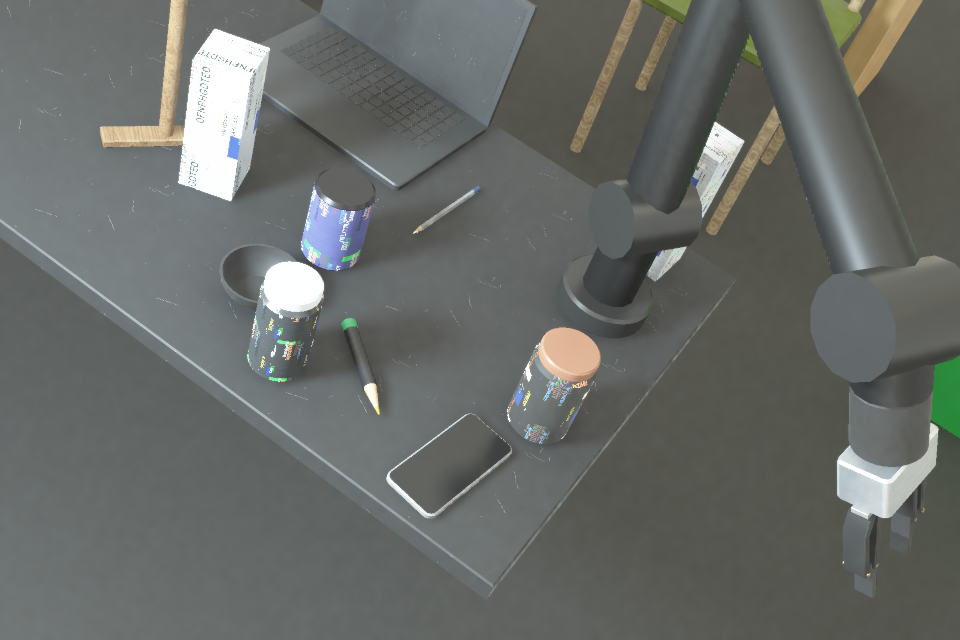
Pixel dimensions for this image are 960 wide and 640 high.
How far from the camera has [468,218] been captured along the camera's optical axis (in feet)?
5.211

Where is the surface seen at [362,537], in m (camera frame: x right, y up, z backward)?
(-0.194, -0.360, -1.950)

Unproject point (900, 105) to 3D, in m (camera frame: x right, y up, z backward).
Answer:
(1.215, 0.620, -3.404)

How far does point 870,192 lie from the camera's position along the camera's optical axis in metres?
1.016

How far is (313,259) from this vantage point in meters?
1.442

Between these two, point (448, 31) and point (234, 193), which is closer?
point (234, 193)

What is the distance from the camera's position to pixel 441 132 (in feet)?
5.504

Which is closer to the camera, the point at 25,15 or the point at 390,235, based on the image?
the point at 390,235

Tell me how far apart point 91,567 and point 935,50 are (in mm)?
3037

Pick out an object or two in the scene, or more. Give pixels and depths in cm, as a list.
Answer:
- phone [449, 465]: 129.1 cm
- box [222, 113]: 139.5 cm

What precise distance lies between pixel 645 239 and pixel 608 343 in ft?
0.563

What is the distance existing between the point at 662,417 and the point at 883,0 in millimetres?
1244

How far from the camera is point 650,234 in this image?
138.4 centimetres

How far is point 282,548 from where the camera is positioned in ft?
6.220

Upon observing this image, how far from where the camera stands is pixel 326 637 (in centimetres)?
181.3

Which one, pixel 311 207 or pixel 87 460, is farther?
pixel 87 460

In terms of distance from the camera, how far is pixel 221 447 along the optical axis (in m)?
1.994

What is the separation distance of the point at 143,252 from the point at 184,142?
0.488ft
